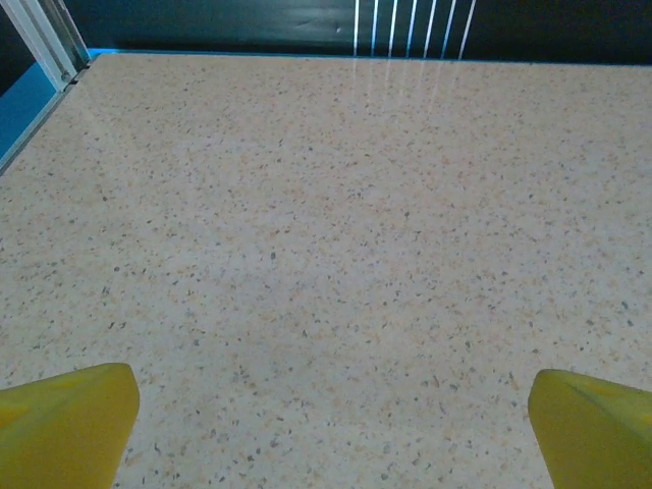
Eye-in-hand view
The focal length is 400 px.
Query: So how far away from us is the spot at pixel (636, 372) in this picture (inches)? No need to be exact.
Result: 8 inches
Query: Range to the spot at pixel (331, 161) (inches)? No need to be exact.
Result: 12 inches
Query: Estimate the distance that separates the spot at pixel (636, 372) and the spot at pixel (138, 155). [inches] No need to be exact.
Result: 14 inches
Query: Which one is deeper in the image, the spot at pixel (41, 409) or the spot at pixel (290, 273)?
Result: the spot at pixel (290, 273)
